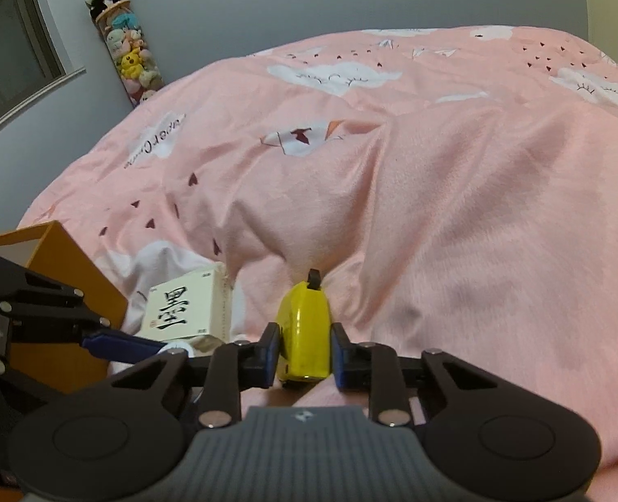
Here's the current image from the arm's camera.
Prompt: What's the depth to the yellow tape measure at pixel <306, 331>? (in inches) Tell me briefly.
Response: Its depth is about 5.2 inches.

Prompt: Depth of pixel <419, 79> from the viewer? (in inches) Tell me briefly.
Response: I'd say 16.8 inches.

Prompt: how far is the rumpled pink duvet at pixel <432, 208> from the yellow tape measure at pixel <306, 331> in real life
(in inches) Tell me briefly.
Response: About 3.1 inches.

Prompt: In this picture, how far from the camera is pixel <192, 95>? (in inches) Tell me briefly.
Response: Depth: 17.5 inches.

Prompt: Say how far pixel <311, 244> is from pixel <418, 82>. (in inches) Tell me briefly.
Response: Straight line: 15.6 inches.

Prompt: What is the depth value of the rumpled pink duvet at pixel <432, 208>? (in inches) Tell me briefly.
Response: Approximately 5.1 inches.

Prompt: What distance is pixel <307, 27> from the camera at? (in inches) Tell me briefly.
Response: Pixel <307, 27> sits about 56.3 inches away.

